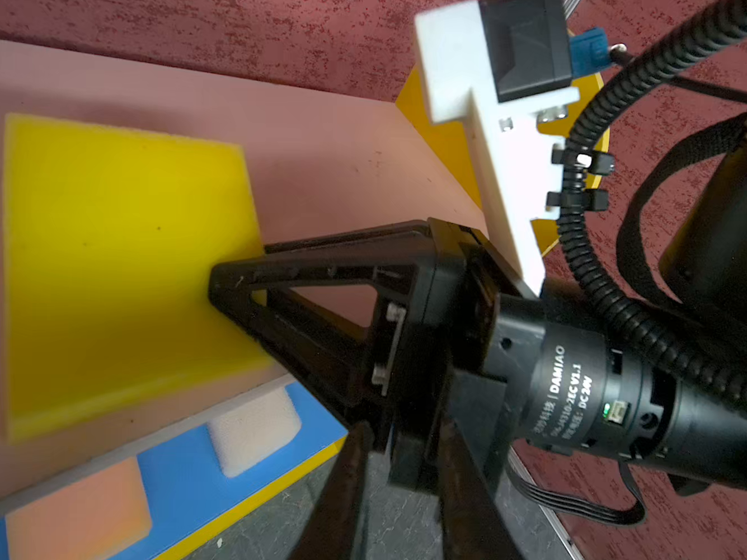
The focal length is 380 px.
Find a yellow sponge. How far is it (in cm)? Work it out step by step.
Position in the image: (126, 208)
Edge pixels: (133, 129), (138, 402)
Apparent span = sqrt((138 - 133)**2 + (402 - 129)**2) = 273 px
Physical span ~ 8.8 cm
Distance = focal length * physical span / apparent span = 380 * 8.8 / 273 = 12.2 cm
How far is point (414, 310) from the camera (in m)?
0.111
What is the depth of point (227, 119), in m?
0.234
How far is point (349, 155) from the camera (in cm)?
27.7
